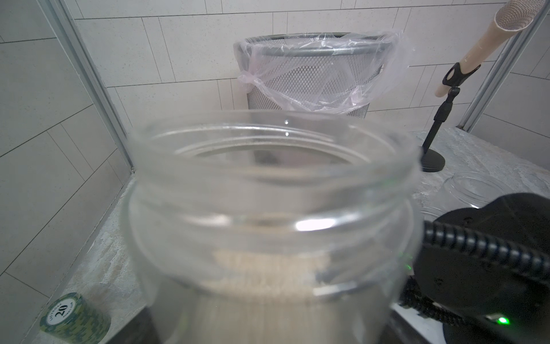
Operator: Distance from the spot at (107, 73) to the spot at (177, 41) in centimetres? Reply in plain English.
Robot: About 20.4 centimeters apart.
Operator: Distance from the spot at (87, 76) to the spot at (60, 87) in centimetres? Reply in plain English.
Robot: About 7.5 centimeters apart.
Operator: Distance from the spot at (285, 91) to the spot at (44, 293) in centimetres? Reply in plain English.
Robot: About 50.7 centimeters apart.
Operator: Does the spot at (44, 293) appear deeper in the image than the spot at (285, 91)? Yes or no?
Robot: Yes.
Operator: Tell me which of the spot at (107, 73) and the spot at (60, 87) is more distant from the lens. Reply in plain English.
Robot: The spot at (107, 73) lies farther out.
